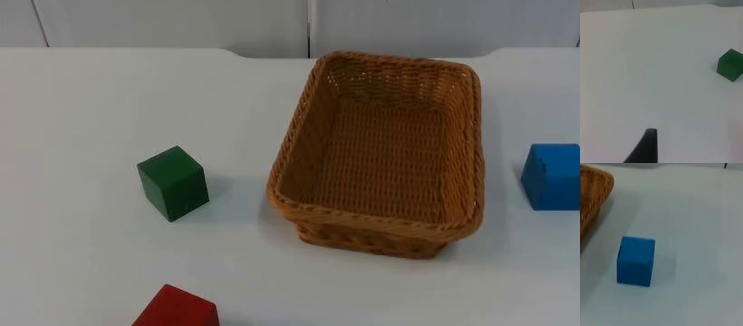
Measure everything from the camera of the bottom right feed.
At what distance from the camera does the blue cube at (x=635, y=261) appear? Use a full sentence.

The z-distance from the camera to the blue cube at (x=635, y=261) is 49.3 centimeters.

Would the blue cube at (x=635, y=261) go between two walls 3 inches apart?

yes

